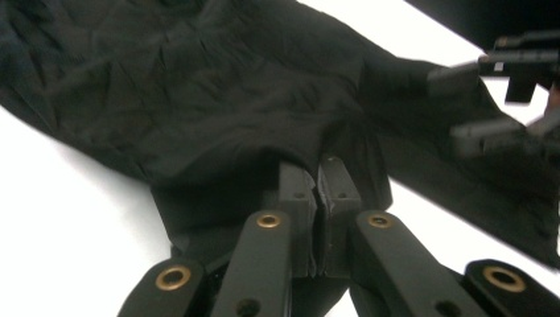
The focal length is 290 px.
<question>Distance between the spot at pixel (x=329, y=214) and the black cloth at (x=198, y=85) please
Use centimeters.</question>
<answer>About 16.7 cm.</answer>
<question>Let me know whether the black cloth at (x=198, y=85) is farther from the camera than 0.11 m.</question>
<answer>Yes.</answer>
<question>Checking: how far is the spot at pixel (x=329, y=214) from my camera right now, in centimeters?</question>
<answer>About 7.7 cm.</answer>
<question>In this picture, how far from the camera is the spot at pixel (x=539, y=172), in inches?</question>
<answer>About 9.2 in.</answer>
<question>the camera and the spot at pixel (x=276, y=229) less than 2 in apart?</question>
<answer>No.</answer>
